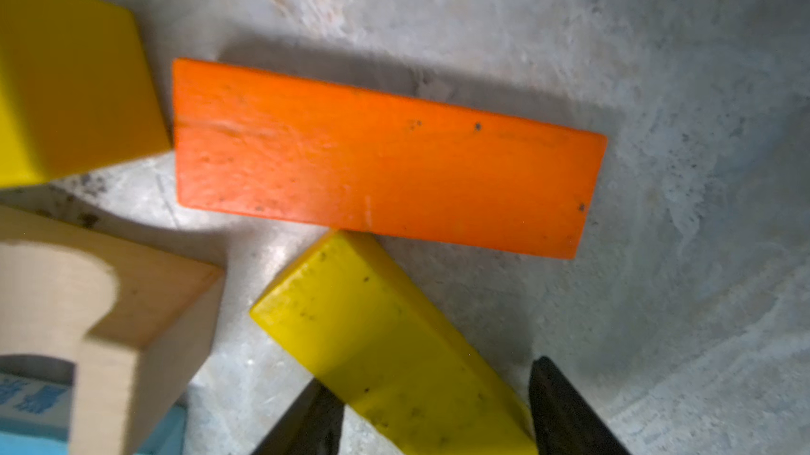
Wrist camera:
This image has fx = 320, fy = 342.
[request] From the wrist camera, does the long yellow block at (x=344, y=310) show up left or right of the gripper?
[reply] Left
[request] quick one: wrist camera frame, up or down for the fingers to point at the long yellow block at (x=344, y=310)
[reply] Up
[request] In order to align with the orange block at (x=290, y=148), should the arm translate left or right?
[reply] Left
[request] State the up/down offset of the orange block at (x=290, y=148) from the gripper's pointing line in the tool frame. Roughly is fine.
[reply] Up: 67 mm
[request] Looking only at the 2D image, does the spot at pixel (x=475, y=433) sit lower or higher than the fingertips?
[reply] Lower
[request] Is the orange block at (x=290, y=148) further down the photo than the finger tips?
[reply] No
